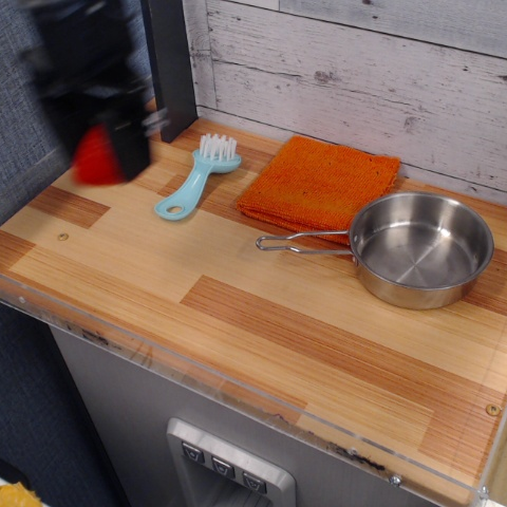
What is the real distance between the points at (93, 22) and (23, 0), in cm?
3.6
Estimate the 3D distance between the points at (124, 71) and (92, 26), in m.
0.027
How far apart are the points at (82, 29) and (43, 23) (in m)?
0.020
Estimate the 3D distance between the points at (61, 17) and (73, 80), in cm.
3.7
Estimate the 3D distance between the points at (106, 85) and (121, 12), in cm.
4.5
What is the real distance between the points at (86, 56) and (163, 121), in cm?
5.2
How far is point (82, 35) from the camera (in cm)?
33.9
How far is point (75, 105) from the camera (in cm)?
38.3
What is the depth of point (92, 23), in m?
0.342
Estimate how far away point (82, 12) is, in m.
0.335
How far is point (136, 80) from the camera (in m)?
0.340
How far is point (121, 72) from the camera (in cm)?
34.9
